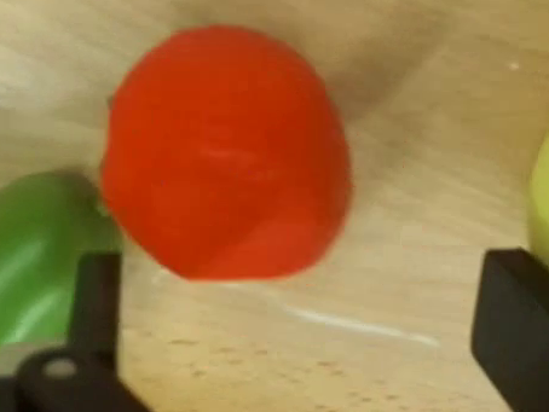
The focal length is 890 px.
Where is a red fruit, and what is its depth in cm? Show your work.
Pixel: (226, 185)
Edges: (226, 27), (226, 278)
Apparent size = 278 - 27 = 251 px
Actual size ≈ 4.5 cm
Distance from the camera = focal length * actual size / apparent size = 890 * 4.5 / 251 = 16.0 cm
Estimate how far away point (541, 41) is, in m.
0.170
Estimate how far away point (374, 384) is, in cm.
22.8
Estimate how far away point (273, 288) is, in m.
0.211
